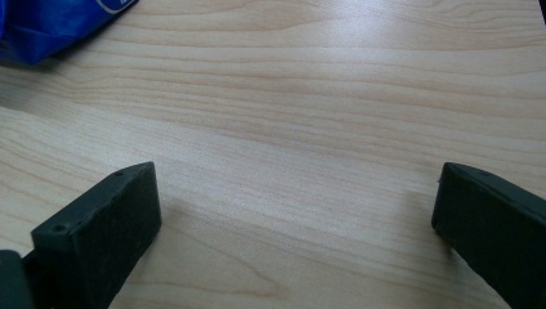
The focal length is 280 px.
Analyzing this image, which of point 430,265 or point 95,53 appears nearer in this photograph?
point 430,265

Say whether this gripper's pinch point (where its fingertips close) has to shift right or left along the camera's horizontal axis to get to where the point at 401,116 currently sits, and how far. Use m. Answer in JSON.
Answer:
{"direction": "right", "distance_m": 0.044}

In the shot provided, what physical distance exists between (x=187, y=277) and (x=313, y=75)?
9.4 centimetres

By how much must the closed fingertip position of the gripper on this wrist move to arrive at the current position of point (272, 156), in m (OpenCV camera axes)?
(-0.009, -0.006, -0.006)

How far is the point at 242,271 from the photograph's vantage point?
0.291 feet

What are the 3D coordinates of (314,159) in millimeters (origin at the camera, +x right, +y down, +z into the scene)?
(16, 2, 106)

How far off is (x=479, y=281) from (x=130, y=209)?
10.5cm

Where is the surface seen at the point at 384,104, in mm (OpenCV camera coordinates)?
(47, -21, 118)

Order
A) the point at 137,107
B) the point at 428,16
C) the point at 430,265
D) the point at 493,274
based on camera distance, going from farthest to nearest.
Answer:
the point at 428,16
the point at 137,107
the point at 430,265
the point at 493,274

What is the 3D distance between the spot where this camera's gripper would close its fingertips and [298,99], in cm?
3.1

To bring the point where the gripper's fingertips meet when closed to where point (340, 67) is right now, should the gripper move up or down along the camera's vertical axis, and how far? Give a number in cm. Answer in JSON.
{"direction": "up", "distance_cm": 4.6}

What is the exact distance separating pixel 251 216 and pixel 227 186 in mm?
15

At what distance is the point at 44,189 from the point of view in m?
0.101

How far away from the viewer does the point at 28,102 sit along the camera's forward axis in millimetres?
118

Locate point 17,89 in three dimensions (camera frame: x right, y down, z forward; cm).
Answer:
(-11.1, -2.8, 12.2)

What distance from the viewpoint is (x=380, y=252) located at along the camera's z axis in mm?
91

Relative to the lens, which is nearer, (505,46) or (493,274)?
(493,274)

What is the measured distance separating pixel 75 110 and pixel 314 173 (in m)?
0.102

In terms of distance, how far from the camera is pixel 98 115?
116 mm

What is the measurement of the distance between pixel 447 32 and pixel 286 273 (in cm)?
13.7

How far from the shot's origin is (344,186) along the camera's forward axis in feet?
0.333

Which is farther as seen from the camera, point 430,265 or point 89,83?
point 89,83

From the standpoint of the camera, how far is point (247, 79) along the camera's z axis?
12.4 centimetres

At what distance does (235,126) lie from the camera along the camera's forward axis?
0.113 metres

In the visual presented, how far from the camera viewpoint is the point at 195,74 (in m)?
0.126

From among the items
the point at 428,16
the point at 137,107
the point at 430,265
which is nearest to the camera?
the point at 430,265

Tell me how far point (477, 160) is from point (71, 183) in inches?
5.99
